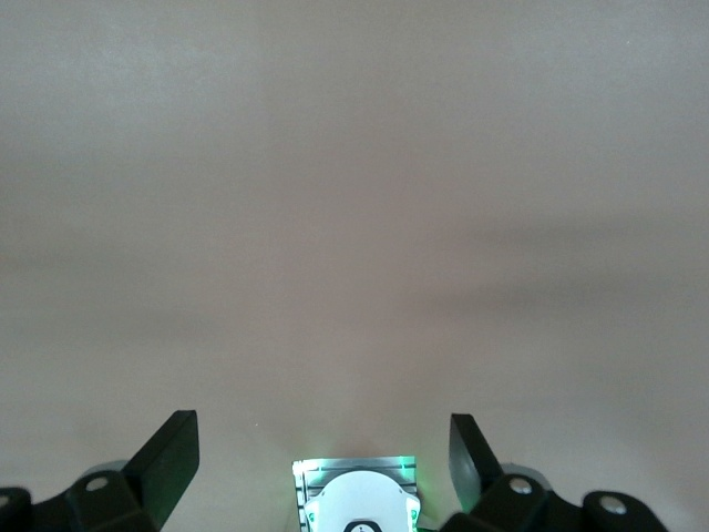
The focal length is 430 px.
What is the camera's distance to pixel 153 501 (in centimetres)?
11.7

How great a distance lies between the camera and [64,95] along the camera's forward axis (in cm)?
49.7

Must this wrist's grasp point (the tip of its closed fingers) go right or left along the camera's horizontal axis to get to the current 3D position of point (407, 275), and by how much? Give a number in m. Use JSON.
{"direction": "right", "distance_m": 0.077}

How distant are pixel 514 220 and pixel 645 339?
27.0cm

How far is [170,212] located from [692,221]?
26.49 inches

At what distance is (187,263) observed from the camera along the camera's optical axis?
22.09 inches

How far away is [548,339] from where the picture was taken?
23.74 inches

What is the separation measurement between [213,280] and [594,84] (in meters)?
0.529

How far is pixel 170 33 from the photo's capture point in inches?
18.81

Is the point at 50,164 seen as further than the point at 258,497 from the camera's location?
No

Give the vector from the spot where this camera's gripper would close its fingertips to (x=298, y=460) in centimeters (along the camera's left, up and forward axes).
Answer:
(8.0, -24.0, 49.9)

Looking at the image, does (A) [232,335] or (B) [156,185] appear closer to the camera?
(B) [156,185]

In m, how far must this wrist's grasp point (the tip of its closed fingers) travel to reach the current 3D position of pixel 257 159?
0.420

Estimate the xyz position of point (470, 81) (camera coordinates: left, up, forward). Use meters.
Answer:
(-0.132, 0.217, 0.497)

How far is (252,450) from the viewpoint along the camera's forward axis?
65.5cm

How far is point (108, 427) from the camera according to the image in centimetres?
63.9

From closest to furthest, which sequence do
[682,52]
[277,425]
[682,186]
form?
[682,52]
[682,186]
[277,425]

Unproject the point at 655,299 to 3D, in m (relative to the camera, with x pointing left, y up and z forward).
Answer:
(-0.411, -0.044, 0.585)

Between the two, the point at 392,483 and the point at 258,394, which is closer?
the point at 258,394

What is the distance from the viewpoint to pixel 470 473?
121 millimetres

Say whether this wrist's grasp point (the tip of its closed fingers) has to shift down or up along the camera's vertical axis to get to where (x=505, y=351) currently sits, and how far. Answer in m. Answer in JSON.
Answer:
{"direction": "down", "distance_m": 0.060}

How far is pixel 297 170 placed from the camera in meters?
0.526

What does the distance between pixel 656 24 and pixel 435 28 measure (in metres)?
0.250

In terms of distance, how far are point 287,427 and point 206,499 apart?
19.5 cm

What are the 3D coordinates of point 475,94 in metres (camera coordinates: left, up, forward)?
(-0.139, 0.203, 0.501)

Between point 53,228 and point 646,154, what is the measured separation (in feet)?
2.470

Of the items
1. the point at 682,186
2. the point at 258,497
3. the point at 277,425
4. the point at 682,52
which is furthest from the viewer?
the point at 258,497
